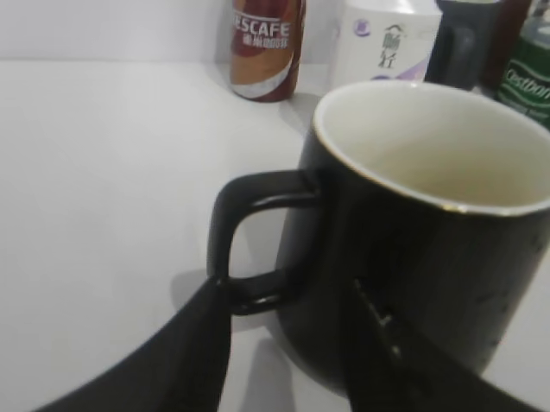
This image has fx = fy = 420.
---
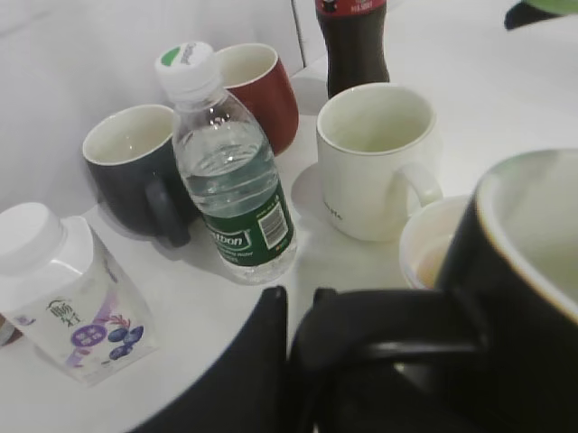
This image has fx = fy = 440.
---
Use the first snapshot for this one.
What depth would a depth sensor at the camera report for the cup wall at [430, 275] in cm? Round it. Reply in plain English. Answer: 11 cm or so.
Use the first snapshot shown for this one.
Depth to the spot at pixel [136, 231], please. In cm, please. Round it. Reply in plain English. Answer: That's 21 cm.
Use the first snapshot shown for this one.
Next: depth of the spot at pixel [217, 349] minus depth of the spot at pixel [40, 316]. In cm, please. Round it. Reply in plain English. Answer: Approximately -7 cm.
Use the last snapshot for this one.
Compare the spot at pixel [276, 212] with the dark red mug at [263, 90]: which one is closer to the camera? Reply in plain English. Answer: Should be the spot at pixel [276, 212].
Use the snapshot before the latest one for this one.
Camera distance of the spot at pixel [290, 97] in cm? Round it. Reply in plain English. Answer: 35 cm, roughly.
